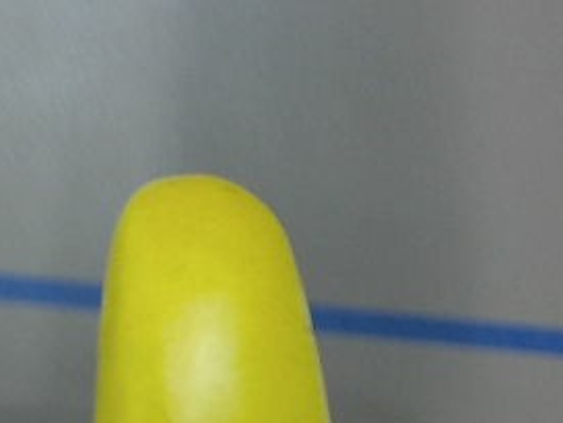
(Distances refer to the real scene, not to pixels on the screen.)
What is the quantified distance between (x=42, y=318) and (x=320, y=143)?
142mm

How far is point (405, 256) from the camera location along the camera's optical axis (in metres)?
0.408

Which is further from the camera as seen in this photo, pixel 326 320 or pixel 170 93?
pixel 170 93

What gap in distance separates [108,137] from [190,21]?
0.069 m

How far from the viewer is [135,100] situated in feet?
1.377

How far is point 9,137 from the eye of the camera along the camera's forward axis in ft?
1.335

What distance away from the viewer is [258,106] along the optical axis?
0.426 m

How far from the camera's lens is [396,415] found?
0.383 metres

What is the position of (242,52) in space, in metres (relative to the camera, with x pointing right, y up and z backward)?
(-0.018, 0.072, -0.434)

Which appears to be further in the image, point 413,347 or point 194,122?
point 194,122

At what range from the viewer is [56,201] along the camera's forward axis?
1.309 ft

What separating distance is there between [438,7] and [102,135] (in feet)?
0.540

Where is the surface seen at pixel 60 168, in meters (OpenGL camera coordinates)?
(-0.095, 0.019, -0.405)

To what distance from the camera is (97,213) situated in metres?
0.399

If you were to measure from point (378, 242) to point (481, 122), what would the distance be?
0.073 meters

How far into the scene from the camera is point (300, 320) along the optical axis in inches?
6.48

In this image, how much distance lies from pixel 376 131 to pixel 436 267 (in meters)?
0.065

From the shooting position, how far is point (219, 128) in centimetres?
41.9

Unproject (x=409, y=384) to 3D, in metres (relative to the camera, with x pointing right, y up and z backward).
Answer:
(0.050, -0.069, -0.388)

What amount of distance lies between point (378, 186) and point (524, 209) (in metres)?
0.061
